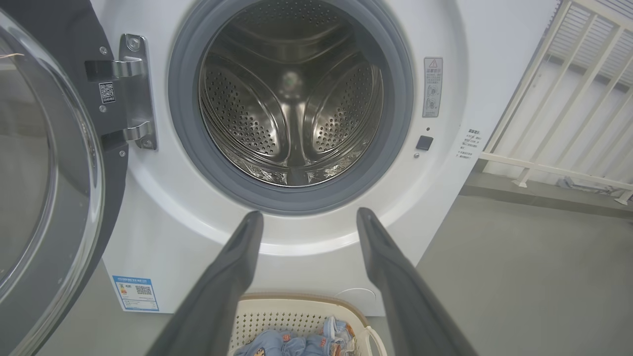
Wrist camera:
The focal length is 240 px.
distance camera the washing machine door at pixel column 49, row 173 19.3 cm
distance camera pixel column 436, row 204 42.6 cm
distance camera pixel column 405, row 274 7.3 cm
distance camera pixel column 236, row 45 55.6 cm
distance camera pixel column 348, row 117 69.8 cm
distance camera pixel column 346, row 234 45.6 cm
